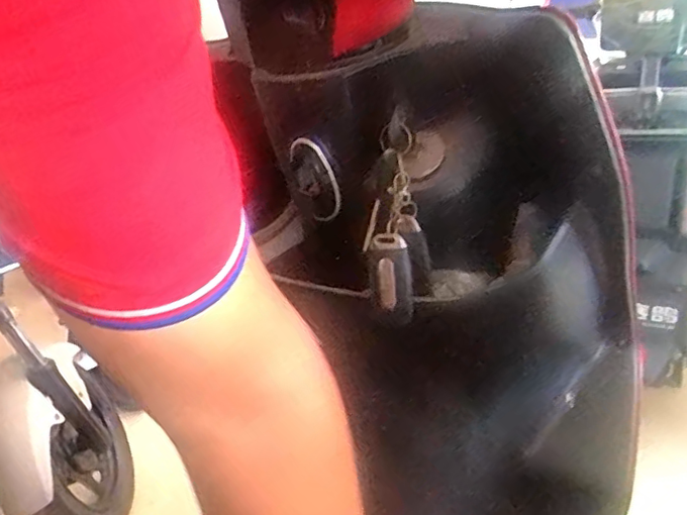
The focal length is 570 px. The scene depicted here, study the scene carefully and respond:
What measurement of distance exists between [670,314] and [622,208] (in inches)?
28.25

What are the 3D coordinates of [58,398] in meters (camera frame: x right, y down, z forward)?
(-0.506, 0.250, 1.008)

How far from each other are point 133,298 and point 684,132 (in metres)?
1.13

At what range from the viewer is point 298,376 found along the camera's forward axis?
0.933 ft

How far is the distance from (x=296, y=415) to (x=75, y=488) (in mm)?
937

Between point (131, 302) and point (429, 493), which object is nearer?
point (131, 302)

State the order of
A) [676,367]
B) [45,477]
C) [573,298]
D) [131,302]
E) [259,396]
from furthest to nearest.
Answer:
[676,367]
[45,477]
[573,298]
[259,396]
[131,302]

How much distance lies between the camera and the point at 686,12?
3.469ft

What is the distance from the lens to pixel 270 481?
28.6cm

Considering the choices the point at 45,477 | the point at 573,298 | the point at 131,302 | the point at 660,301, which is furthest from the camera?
the point at 660,301

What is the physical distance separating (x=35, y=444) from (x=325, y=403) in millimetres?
847

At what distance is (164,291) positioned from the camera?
215mm

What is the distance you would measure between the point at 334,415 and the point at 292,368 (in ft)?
0.13

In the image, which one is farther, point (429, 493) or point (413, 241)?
point (429, 493)

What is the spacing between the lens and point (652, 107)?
116.3cm

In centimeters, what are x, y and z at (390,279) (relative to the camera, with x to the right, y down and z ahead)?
(3.3, 1.5, 40.3)

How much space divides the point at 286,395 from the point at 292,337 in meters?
0.03

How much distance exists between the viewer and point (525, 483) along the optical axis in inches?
20.99

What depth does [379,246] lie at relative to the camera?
0.40 m

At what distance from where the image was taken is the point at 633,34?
112.0 cm

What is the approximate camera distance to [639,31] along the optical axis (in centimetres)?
108.4

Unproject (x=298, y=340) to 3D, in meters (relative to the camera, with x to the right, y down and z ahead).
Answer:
(-0.023, 0.042, 0.289)

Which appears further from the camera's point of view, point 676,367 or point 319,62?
point 676,367
